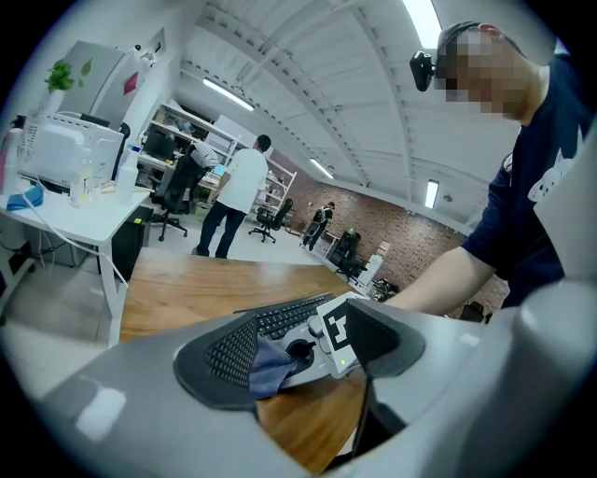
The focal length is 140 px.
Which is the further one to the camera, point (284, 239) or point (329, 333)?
point (284, 239)

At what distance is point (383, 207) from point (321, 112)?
10.359ft

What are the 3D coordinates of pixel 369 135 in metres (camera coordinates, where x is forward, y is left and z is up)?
(2.242, -1.370, 1.924)

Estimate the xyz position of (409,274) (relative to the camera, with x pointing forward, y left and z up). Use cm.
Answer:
(306.1, -285.4, -102.3)

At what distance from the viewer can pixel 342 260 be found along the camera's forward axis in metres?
3.621

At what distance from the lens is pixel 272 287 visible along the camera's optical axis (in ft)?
1.573

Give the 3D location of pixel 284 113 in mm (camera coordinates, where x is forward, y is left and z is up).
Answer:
(2671, 354, 2821)

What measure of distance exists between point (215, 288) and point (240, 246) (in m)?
2.106

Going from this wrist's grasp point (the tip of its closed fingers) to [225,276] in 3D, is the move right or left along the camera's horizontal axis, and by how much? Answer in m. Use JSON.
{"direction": "left", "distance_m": 0.239}

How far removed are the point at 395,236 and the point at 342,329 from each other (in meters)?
4.279

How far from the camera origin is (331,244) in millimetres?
4466

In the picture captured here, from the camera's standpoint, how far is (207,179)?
2134 millimetres

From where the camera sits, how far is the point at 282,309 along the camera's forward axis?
365 millimetres

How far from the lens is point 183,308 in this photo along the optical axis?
23.0cm

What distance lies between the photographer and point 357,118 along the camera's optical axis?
1.938 meters

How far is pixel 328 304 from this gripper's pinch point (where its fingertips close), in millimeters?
100

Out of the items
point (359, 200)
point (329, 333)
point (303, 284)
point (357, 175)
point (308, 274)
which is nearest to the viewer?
point (329, 333)

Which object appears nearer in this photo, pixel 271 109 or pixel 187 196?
pixel 187 196

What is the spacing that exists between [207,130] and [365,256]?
5313 mm

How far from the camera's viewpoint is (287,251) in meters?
3.180

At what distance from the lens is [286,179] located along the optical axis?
508.0cm

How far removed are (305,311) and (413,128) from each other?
8.872 feet

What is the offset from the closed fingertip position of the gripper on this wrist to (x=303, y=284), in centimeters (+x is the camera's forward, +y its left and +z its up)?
(49.7, -1.1, -16.7)

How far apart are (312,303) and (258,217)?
2.790 m

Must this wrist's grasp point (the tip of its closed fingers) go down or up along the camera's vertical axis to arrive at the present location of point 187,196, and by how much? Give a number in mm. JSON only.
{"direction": "up", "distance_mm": 521}

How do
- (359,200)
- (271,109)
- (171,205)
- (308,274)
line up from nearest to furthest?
(308,274), (171,205), (271,109), (359,200)
